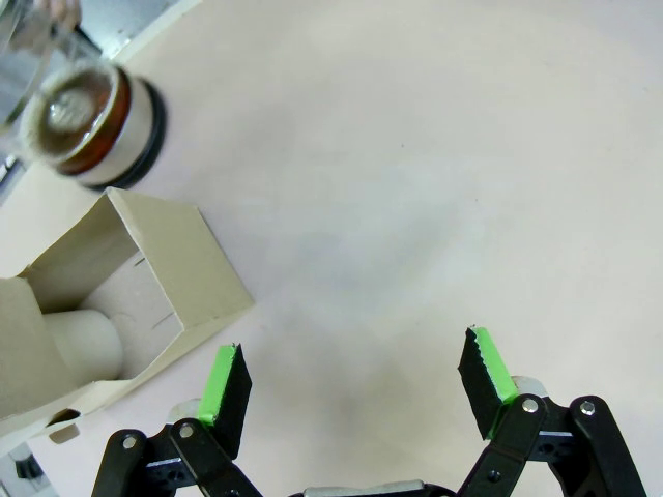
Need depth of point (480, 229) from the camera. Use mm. About 227 mm from the camera.
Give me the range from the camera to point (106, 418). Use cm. Point (106, 418) sits about 26.1 cm away.
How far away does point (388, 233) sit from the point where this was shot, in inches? Somewhere near 9.3 in.
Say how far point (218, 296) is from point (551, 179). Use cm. Around 22.6 cm.
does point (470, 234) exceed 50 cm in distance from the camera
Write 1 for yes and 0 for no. 0
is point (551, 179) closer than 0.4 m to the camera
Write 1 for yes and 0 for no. 1
